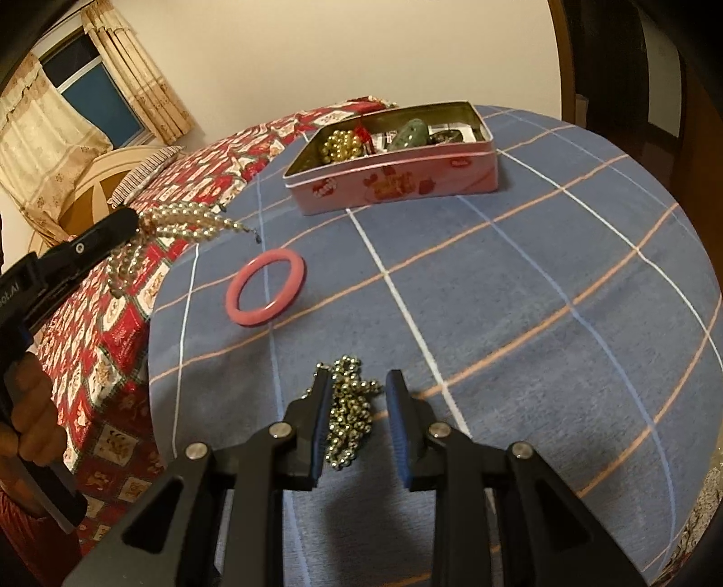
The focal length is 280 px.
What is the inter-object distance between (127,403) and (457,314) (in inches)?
17.71

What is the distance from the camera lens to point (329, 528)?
0.102m

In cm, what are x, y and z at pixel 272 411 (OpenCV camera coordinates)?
(-5.0, 6.3, 15.7)

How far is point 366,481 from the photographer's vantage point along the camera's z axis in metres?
0.113

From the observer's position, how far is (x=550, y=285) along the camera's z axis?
0.139m

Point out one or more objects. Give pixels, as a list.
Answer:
- heaped gold bead chain (350,413)

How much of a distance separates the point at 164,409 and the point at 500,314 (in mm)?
254

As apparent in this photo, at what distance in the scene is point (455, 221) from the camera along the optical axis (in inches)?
7.78

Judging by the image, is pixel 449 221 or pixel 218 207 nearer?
pixel 449 221

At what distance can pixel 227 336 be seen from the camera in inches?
8.15

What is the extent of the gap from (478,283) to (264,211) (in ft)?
0.842

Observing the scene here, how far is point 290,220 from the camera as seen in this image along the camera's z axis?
0.277 metres

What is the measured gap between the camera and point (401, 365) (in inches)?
5.85

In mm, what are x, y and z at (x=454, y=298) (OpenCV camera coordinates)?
(62, -6, 161)

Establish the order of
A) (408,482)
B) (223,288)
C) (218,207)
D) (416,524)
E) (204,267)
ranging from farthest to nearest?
(218,207) > (204,267) > (223,288) > (416,524) > (408,482)

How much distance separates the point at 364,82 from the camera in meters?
1.186

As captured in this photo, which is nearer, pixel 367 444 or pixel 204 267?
pixel 367 444

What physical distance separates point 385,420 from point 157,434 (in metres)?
0.183
